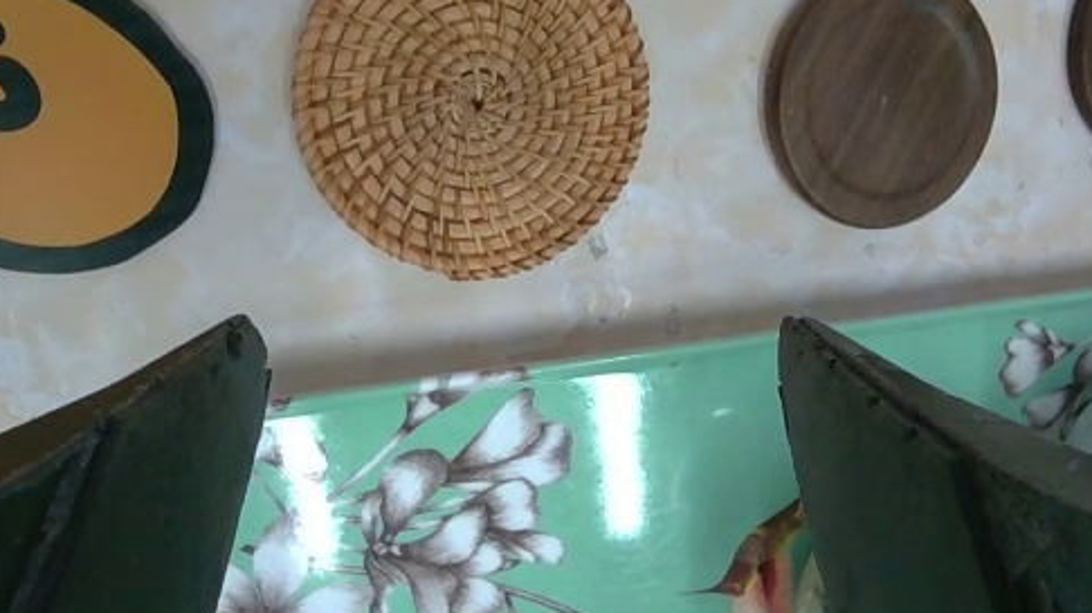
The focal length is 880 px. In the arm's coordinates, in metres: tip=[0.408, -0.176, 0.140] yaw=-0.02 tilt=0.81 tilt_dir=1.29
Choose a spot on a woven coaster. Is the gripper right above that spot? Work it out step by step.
Woven coaster: pixel (472, 95)
Spot straight below the gripper: (424, 259)
Offset right in the image ~ 0.015 m
Offset up in the image ~ 0.048 m
Image right, in the arm's axes = (cos(yaw), sin(yaw)) = (cos(-0.02), sin(-0.02)) = (1.000, -0.020)
Image up, in the arm's axes = (-sin(yaw), cos(yaw)) = (0.020, 1.000)
Move = offset right * image right + offset up * image up = 0.015 * (1.000, -0.020) + 0.048 * (0.020, 1.000) = (0.016, 0.048) m
Target = tip + move = (0.408, -0.176) + (0.016, 0.048) = (0.424, -0.128) m
Distance to move = sqrt(0.016**2 + 0.048**2) = 0.051 m
Lined up (within 0.02 m)? 0.051 >= 0.02, so no
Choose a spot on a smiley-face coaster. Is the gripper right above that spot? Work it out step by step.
Smiley-face coaster: pixel (23, 117)
Spot straight below the gripper: (424, 259)
Offset right in the image ~ -0.106 m
Offset up in the image ~ 0.043 m
Image right, in the arm's axes = (cos(yaw), sin(yaw)) = (cos(-0.02), sin(-0.02)) = (1.000, -0.020)
Image up, in the arm's axes = (-sin(yaw), cos(yaw)) = (0.020, 1.000)
Move = offset right * image right + offset up * image up = -0.106 * (1.000, -0.020) + 0.043 * (0.020, 1.000) = (-0.105, 0.045) m
Target = tip + move = (0.408, -0.176) + (-0.105, 0.045) = (0.303, -0.131) m
Distance to move = sqrt((-0.105)**2 + 0.045**2) = 0.114 m
Lined up (within 0.02 m)? 0.114 >= 0.02, so no
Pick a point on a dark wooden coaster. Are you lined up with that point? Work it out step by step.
Dark wooden coaster: pixel (881, 61)
Spot straight below the gripper: (424, 259)
Offset right in the image ~ 0.156 m
Offset up in the image ~ 0.061 m
Image right, in the arm's axes = (cos(yaw), sin(yaw)) = (cos(-0.02), sin(-0.02)) = (1.000, -0.020)
Image up, in the arm's axes = (-sin(yaw), cos(yaw)) = (0.020, 1.000)
Move = offset right * image right + offset up * image up = 0.156 * (1.000, -0.020) + 0.061 * (0.020, 1.000) = (0.157, 0.058) m
Target = tip + move = (0.408, -0.176) + (0.157, 0.058) = (0.565, -0.118) m
Distance to move = sqrt(0.157**2 + 0.058**2) = 0.167 m
Lined up (within 0.02 m)? 0.167 >= 0.02, so no
